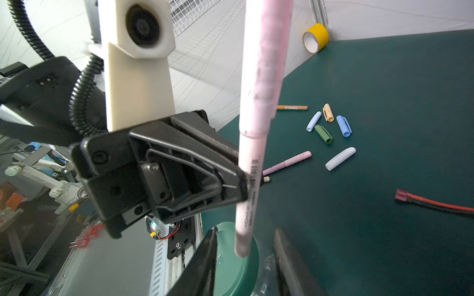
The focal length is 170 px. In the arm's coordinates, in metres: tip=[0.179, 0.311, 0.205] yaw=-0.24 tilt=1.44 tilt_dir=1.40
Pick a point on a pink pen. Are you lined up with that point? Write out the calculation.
Pink pen: at (253, 163)
Going straight down, the gripper lands at: (243, 237)
Error right in the picture ≈ 0.025 m
Error up in the picture ≈ 0.009 m
Picture right, in the arm's axes = (cos(yaw), sin(yaw)) = (cos(-0.24), sin(-0.24)) = (0.971, -0.238)
Picture up, in the arm's axes = (-sin(yaw), cos(yaw)) = (0.238, 0.971)
Move = error right × picture right + error up × picture up = 0.025 × (0.971, -0.238) + 0.009 × (0.238, 0.971) = (0.026, 0.003) m
Goal = tip + move = (0.179, 0.311) + (0.026, 0.003) = (0.205, 0.314) m
Length of the move = √(0.026² + 0.003²) = 0.026 m
Lined up (within 0.02 m)? 0.026 ≥ 0.02, so no
